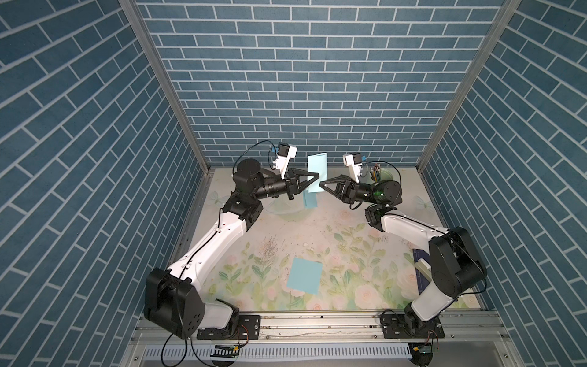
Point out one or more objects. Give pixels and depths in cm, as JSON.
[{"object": "aluminium base rail", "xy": [491, 327], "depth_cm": 77.0}, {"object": "coloured pencils in cup", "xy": [374, 171], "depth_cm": 98.1}]
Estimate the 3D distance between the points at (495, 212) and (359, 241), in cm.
48.5
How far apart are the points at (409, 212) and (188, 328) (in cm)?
97.1
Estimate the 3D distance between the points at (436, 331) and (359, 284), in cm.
27.5
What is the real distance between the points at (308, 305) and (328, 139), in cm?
74.1
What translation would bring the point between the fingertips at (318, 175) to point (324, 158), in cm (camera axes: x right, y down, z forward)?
1.7, -4.8, -1.1
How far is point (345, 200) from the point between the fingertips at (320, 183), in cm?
9.0
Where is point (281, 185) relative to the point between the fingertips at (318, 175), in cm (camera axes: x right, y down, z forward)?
-10.2, 2.9, -4.1
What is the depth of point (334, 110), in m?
1.00
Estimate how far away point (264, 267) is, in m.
0.88
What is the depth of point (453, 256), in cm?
47.6
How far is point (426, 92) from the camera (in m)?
0.95
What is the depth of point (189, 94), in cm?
94.8
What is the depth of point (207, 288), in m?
0.84
